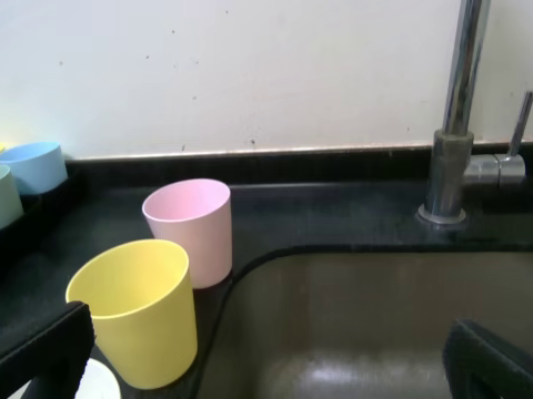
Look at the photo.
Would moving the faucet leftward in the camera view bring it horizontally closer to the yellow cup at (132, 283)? yes
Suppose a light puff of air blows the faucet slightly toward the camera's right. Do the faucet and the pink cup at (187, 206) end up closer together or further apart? further apart
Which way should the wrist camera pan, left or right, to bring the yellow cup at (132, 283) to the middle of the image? left
